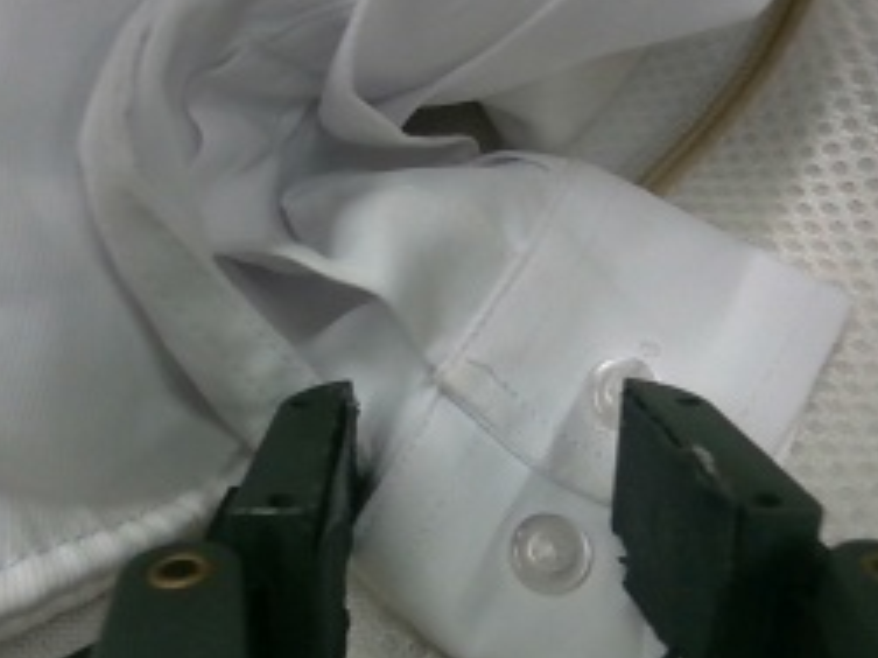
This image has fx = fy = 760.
[INFO] width across the button at (547, 544) (centimetres): 1.0
